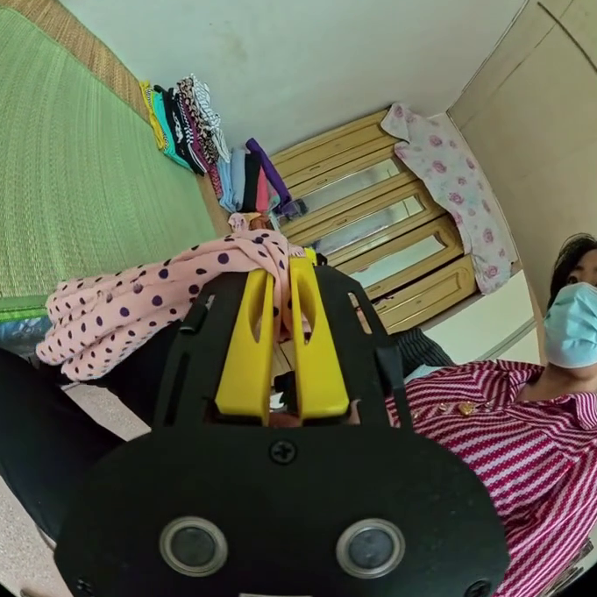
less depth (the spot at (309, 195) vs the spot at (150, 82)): the spot at (150, 82)
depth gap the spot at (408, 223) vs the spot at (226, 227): 0.52m
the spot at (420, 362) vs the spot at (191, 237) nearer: the spot at (191, 237)
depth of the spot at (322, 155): 1.91m
